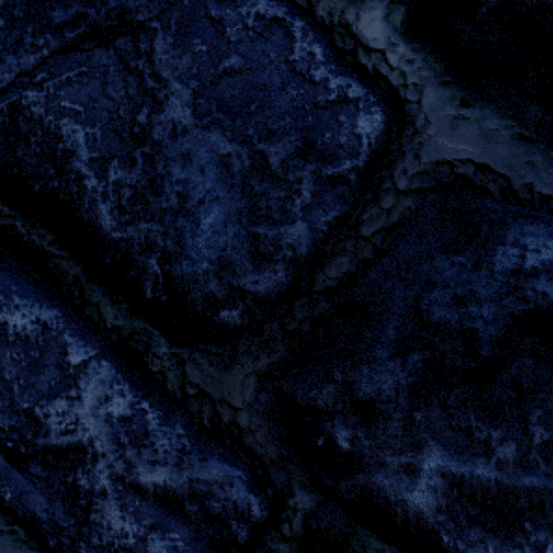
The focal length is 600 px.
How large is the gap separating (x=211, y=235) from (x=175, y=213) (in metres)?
0.08

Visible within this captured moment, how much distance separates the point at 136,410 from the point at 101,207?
391mm

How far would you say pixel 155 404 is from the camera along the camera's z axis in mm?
1047

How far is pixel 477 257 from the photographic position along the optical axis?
103 cm

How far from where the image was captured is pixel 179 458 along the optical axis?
1018 mm

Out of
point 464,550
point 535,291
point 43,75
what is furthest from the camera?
point 43,75

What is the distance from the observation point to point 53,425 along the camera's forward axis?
42.0 inches

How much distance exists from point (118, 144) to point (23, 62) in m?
0.27

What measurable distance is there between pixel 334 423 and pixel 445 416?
0.59 ft

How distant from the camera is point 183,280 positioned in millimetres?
1093

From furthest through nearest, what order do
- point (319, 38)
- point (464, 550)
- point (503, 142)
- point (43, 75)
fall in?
point (43, 75)
point (319, 38)
point (503, 142)
point (464, 550)

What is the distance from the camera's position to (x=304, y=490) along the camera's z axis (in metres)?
0.97

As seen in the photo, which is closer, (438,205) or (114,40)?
(438,205)

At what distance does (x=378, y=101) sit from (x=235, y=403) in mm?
572

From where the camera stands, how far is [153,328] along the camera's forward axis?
3.55 feet

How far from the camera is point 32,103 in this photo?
1.22 metres

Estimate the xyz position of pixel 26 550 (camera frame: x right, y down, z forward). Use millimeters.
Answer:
(-473, 516, 1018)

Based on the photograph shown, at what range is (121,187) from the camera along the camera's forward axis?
1154mm

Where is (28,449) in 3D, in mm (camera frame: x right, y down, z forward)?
(-474, 331, 1062)

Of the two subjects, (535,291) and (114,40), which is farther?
(114,40)

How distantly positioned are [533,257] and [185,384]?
2.02 feet

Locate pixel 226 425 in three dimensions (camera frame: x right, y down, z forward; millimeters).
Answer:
(-91, 267, 1020)

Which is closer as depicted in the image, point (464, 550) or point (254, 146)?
point (464, 550)
